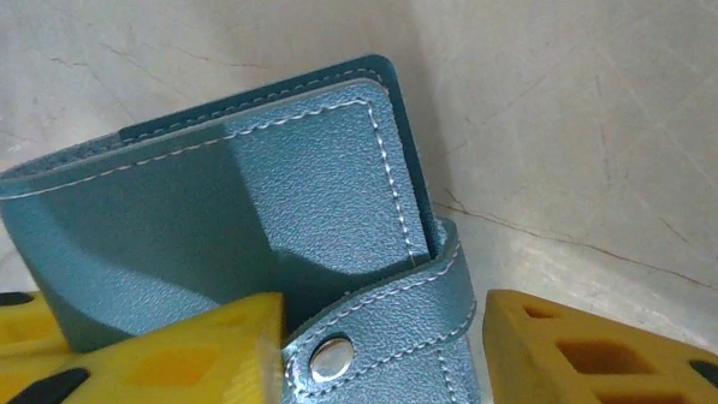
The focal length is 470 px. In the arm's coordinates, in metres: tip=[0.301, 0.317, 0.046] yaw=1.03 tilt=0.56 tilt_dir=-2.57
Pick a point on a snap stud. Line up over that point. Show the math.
Snap stud: at (331, 357)
Going straight down, the gripper lands at: (386, 318)
Error right in the picture ≈ -0.006 m
Error up in the picture ≈ -0.004 m
Picture right, in the arm's axes = (cos(yaw), sin(yaw)) = (cos(1.03), sin(1.03)) = (0.515, 0.857)
Picture up, in the arm's axes = (-sin(yaw), cos(yaw)) = (-0.857, 0.515)
Move = error right · picture right + error up · picture up = -0.006 · (0.515, 0.857) + (-0.004) · (-0.857, 0.515) = (0.000, -0.007) m
New position = tip + move = (0.301, 0.317) + (0.000, -0.007) = (0.301, 0.310) m
Distance to move = √(0.000² + (-0.007)²) = 0.007 m
Lined up already (within 0.02 m)? 0.007 < 0.02, so yes
